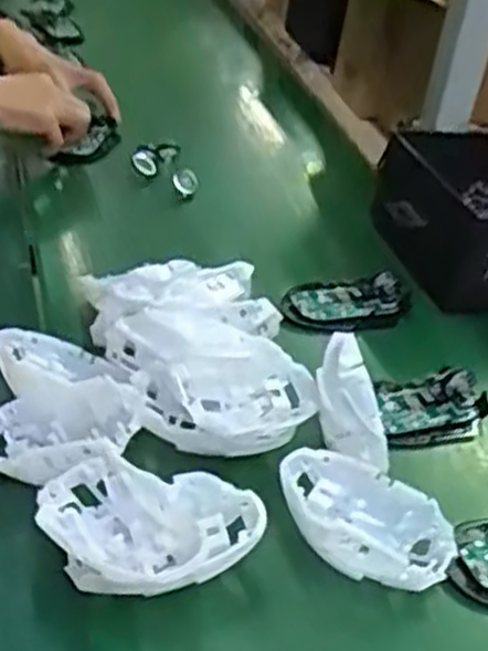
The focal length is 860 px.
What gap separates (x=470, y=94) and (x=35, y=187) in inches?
18.13

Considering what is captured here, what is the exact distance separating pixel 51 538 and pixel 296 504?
0.146 metres

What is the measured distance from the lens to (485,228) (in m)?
0.731

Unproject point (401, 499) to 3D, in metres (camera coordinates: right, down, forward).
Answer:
(0.097, 0.108, 0.526)

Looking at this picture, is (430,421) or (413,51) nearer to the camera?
(430,421)

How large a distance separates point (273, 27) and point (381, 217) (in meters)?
0.693

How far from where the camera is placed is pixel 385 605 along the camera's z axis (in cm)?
48.9

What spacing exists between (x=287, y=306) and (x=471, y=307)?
15.8cm

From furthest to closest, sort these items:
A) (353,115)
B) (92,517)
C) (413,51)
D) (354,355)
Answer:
(353,115) > (413,51) > (354,355) > (92,517)

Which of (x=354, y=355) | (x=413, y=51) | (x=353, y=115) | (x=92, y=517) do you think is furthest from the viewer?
(x=353, y=115)

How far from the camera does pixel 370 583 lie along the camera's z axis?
496mm

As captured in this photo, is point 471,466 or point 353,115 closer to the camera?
point 471,466

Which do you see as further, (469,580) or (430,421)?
(430,421)

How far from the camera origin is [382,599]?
49.1cm

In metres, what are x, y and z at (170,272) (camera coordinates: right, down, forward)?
(-0.054, -0.036, 0.636)

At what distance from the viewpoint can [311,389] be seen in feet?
1.946

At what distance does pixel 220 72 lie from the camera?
234.3cm

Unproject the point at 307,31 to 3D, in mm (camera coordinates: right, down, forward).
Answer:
(85, -396, 1275)

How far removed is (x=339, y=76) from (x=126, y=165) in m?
0.334

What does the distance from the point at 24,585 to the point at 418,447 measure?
0.295m

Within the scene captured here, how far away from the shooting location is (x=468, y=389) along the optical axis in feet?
2.148

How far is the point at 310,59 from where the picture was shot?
1.277 meters

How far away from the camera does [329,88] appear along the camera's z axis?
1.186 metres
